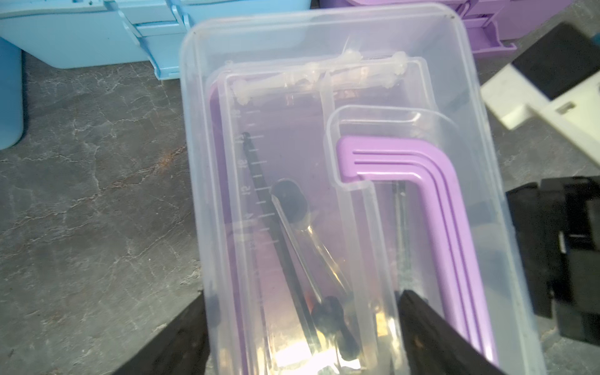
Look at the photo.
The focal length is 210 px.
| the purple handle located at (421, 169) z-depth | 9.8 cm |
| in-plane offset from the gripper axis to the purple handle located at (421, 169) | 5.6 cm to the right and 5.0 cm up |
